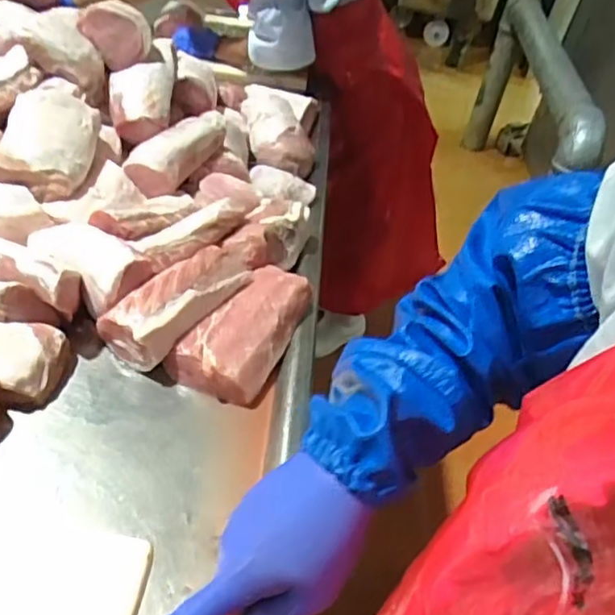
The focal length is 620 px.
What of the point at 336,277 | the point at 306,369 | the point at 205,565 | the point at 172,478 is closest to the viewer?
the point at 205,565

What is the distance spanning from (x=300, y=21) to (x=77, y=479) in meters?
1.052

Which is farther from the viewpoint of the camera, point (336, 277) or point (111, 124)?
point (336, 277)

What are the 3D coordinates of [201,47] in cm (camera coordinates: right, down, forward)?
(-26.0, -62.6, 150.3)

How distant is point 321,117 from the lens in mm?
1361

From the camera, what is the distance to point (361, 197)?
1590 millimetres

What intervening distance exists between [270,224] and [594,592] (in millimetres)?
726

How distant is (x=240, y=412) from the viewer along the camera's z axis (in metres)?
0.733

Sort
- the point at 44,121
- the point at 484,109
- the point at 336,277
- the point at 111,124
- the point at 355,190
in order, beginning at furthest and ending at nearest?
the point at 484,109 → the point at 336,277 → the point at 355,190 → the point at 111,124 → the point at 44,121

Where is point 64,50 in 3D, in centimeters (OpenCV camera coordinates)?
(-38.8, -40.9, 97.1)

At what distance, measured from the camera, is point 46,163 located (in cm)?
84.7

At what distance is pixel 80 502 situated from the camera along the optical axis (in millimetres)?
610

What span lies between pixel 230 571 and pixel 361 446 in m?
0.108

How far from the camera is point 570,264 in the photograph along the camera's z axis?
374mm

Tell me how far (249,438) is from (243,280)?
0.726ft

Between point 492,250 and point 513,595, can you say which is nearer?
point 513,595

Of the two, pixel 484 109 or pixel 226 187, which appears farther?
pixel 484 109

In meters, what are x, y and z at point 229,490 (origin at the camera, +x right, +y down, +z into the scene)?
(-0.085, 0.197, 0.651)

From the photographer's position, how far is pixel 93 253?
0.793 metres

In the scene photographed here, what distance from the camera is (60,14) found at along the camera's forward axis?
1.005m

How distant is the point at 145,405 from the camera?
72.0 cm

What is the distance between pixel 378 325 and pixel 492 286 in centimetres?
161.2

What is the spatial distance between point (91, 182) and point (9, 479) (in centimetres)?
46.5
